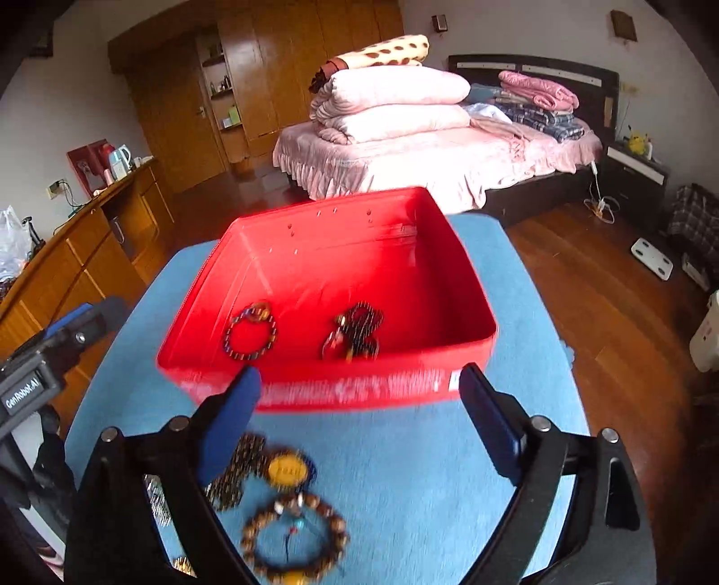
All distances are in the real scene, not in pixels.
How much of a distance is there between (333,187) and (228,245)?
818 millimetres

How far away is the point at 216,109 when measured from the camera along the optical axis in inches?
96.06

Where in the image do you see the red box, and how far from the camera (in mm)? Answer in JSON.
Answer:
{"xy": [342, 387], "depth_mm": 168}

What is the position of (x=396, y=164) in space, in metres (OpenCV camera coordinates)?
(0.117, -0.426, 0.823)

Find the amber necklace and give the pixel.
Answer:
(252, 468)

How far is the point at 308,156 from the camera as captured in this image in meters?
1.270

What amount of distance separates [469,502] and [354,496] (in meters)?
0.076

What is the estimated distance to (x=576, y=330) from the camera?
0.749 meters

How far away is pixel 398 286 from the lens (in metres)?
0.288

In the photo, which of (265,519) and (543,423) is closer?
(543,423)

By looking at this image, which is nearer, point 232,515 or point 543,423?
point 543,423

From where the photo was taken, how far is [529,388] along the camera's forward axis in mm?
180

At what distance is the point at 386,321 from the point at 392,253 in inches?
4.15

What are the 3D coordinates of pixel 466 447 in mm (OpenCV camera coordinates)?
(73, 105, 160)

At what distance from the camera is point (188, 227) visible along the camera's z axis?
2058 mm

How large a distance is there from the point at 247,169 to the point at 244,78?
116.7cm

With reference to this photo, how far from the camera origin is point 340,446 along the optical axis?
17.6 cm

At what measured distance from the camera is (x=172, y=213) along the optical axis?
6.145 feet
